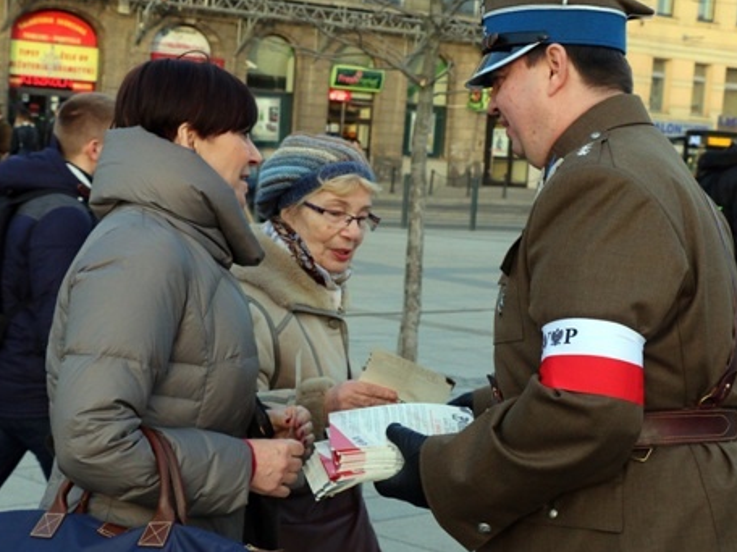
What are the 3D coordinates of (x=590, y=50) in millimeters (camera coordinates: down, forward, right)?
(-410, 2750, 404)

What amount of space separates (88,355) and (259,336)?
38.2 inches

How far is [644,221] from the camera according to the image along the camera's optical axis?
98.9 inches

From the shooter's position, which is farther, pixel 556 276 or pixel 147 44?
pixel 147 44

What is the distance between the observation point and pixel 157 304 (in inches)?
113

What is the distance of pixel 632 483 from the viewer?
2585 millimetres

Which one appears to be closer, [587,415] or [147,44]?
[587,415]

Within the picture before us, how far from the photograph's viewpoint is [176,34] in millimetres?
42005

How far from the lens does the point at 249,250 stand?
322 centimetres

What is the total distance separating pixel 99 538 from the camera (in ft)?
9.08

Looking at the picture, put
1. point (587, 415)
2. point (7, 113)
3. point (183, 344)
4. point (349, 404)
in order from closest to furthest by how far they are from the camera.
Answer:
point (587, 415), point (183, 344), point (349, 404), point (7, 113)

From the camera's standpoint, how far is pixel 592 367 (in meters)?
2.43

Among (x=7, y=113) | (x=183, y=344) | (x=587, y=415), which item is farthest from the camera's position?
(x=7, y=113)

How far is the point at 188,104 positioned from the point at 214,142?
10 centimetres

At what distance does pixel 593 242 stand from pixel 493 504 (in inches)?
19.1

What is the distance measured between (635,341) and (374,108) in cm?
4429

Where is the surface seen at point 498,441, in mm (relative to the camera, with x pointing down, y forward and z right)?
(279, 2548, 219)

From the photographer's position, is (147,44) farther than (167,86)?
Yes

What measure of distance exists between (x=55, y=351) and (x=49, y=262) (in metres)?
1.68

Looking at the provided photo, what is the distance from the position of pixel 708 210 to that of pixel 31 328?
2.59 metres

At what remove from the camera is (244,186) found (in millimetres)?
3579

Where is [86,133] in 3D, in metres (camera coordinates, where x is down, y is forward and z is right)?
(-0.47, 4.95, -0.92)

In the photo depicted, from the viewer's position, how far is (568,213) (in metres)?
2.56
